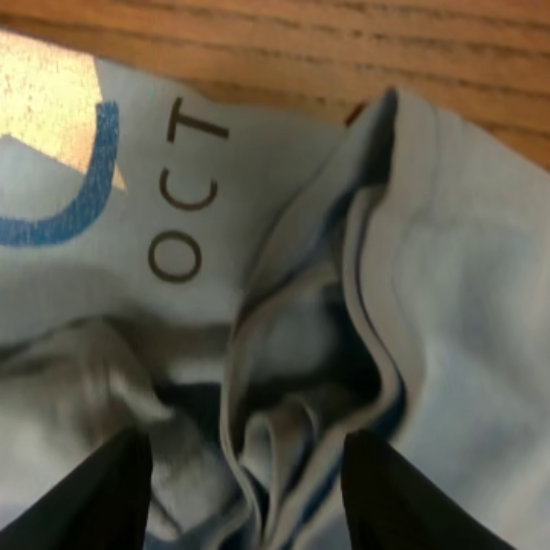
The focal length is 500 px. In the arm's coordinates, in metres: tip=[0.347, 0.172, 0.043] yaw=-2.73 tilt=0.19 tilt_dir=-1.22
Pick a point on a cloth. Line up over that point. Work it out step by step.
Cloth: at (362, 275)
Where the gripper would land: (243, 378)
Gap right in the picture ≈ 0.029 m
Gap up in the picture ≈ 0.028 m
Picture right, in the arm's axes = (cos(yaw), sin(yaw)) = (cos(-2.73), sin(-2.73)) = (-0.916, -0.400)
Picture up, in the arm's axes = (-sin(yaw), cos(yaw)) = (0.400, -0.916)
Move = gap right · picture right + gap up · picture up = 0.029 · (-0.916, -0.400) + 0.028 · (0.400, -0.916) = (-0.015, -0.037) m
Target = tip + move = (0.347, 0.172) + (-0.015, -0.037) = (0.332, 0.135) m
Distance to move = √((-0.015)² + (-0.037)²) = 0.040 m
Already lined up (within 0.02 m)? 0.040 ≥ 0.02, so no
